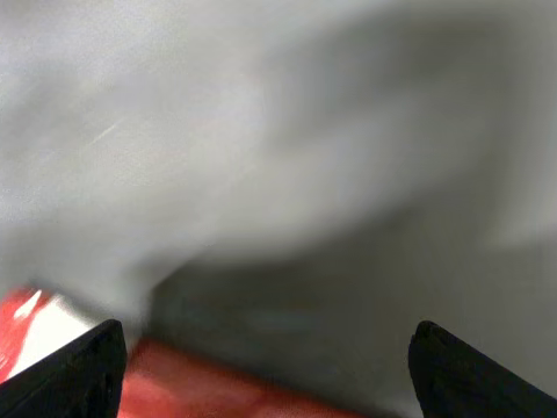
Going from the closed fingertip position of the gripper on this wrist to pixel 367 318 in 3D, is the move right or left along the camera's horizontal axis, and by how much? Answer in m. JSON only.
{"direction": "right", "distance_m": 0.032}

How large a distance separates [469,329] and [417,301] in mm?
23

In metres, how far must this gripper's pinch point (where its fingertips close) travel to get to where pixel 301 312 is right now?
0.022

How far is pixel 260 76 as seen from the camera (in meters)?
0.094

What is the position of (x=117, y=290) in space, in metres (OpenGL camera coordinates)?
(-0.045, -0.023, -0.104)

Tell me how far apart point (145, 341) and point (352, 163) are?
3.08 inches

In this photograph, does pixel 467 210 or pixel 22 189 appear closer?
pixel 22 189

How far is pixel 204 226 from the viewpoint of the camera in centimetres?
10.3

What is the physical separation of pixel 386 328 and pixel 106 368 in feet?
0.269

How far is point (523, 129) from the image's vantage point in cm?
11.0

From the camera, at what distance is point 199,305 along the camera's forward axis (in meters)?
0.109

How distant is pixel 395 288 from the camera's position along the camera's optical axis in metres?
0.116

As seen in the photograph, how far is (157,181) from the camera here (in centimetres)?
9.7

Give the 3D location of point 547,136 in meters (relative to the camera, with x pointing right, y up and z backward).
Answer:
(0.078, 0.021, -0.111)

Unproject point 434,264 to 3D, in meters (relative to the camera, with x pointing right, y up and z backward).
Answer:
(0.048, -0.017, -0.117)

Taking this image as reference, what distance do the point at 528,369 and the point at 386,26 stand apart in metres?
0.123

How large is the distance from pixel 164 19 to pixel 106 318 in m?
0.081

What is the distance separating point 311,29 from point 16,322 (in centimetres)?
11.2

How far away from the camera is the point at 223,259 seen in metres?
0.106

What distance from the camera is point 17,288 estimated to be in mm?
99

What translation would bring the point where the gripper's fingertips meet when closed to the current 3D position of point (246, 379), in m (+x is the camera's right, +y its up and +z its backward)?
(-0.006, -0.019, -0.021)

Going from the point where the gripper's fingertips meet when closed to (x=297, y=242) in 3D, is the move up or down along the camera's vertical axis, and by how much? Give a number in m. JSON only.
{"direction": "up", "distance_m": 0.024}

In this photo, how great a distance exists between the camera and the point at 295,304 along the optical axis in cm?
11.3

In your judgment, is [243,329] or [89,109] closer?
[89,109]
